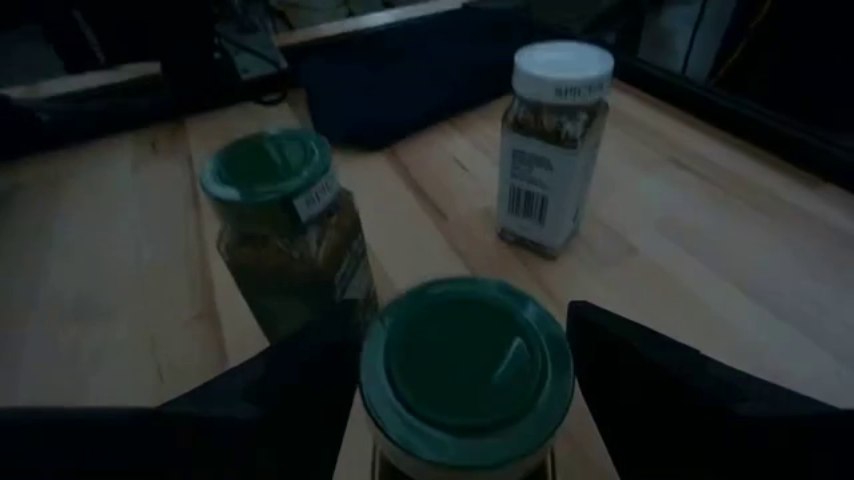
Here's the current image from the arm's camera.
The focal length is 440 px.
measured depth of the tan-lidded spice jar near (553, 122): 20 cm
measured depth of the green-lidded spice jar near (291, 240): 15 cm
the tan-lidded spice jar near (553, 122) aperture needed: 5 cm
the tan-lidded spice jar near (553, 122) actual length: 11 cm
